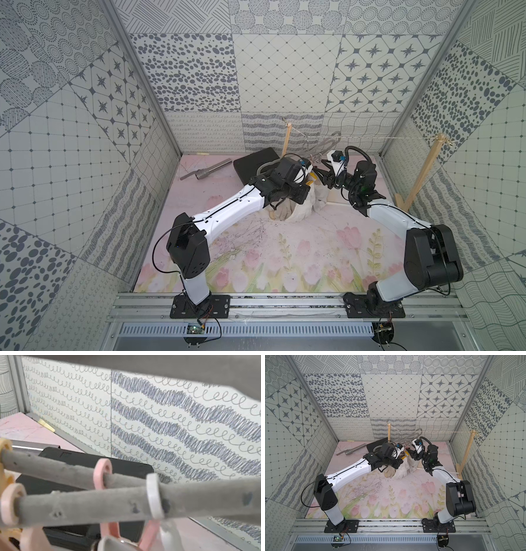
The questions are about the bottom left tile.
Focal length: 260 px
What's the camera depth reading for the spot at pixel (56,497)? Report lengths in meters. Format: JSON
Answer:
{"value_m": 0.085}
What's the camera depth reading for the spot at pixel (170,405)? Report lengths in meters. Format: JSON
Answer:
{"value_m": 0.462}
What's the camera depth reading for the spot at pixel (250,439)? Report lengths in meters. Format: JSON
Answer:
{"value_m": 0.389}
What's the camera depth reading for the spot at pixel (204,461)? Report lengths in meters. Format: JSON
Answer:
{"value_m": 0.458}
